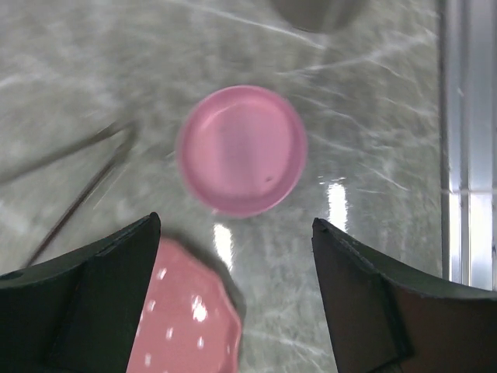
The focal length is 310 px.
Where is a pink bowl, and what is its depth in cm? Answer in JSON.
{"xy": [242, 141], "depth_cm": 28.2}
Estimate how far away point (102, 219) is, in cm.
30.1
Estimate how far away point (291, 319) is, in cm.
29.9
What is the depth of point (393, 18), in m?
0.275
